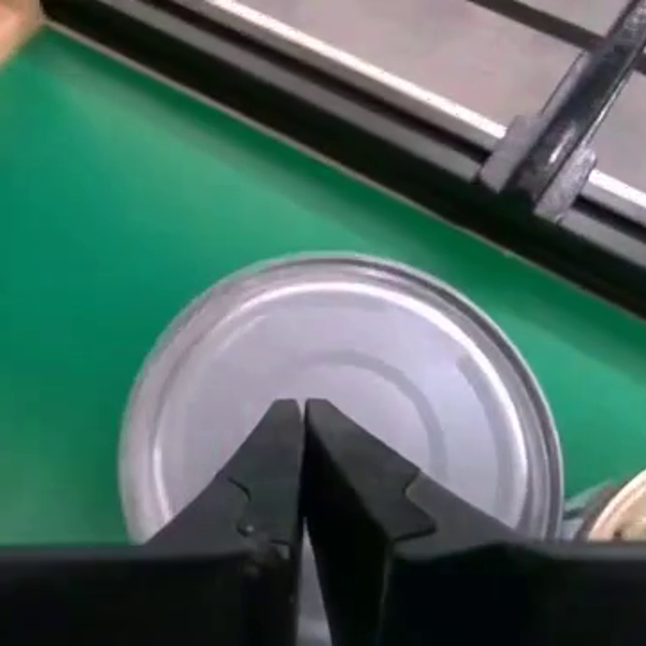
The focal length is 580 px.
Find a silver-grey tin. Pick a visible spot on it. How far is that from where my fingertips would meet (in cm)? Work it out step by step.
Where the fingertips would meet: at (302, 424), depth ≈ 10.9 cm
Silver-grey tin: at (341, 329), depth ≈ 11.9 cm
Ahead = object depth - fingertip depth = 11.9 - 10.9 = 1.0 cm
Right of the fingertips ≈ 0.9 cm
Down from the fingertips ≈ -1.8 cm
Straight-line distance = √(ahead² + right² + down²) = √(1.0² + 0.9² + (-1.8)²) = 2.2 cm
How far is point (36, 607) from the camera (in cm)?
3.5
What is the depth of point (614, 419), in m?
0.16
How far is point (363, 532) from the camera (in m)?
0.07
